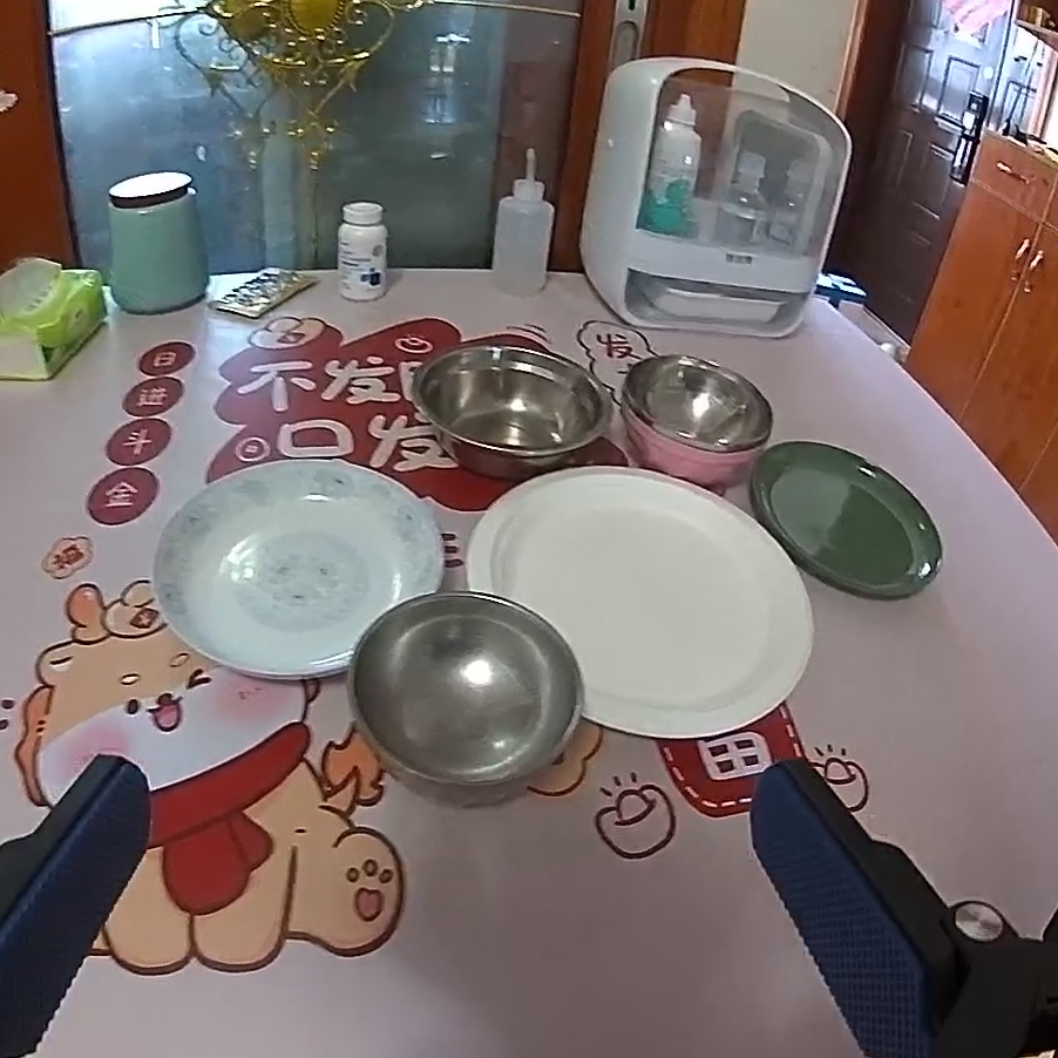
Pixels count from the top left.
Q: Which horizontal direction does the white plate at [684, 614] take toward the small steel bowl at [515, 412] in this image, right or left?
A: left
Q: Does the small steel bowl at [515, 412] measure under 80 mm across?
A: no
Q: In the wrist camera image, which vertical direction is the small steel bowl at [515, 412] from the white plate at [684, 614]? Reply with down or up.
A: up
